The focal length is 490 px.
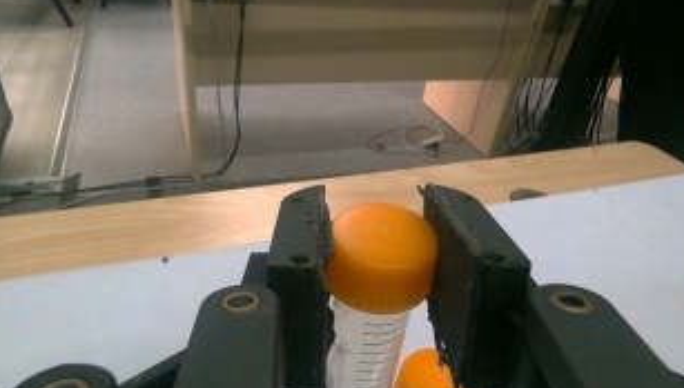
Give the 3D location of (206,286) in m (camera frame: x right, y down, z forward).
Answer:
(-0.089, 0.060, 0.310)

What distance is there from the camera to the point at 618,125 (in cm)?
144.7

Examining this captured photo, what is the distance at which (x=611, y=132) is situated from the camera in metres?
1.615

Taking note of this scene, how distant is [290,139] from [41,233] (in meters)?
1.614

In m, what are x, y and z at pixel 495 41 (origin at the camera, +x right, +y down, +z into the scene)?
(0.511, -0.508, 1.662)

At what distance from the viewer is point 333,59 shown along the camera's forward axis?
1537 mm

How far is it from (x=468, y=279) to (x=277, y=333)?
34 millimetres

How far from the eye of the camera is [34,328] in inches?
10.45

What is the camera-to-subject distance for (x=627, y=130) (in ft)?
4.615

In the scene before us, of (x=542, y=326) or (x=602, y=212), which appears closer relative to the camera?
(x=542, y=326)

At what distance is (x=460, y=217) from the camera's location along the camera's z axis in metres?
0.094

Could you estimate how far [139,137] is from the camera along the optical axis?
6.059 ft

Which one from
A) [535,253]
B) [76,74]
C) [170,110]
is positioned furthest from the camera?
[76,74]

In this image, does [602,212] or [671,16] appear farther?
[671,16]

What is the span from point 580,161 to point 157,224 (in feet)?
1.516

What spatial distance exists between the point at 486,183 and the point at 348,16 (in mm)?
1112

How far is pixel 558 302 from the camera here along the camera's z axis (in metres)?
0.073
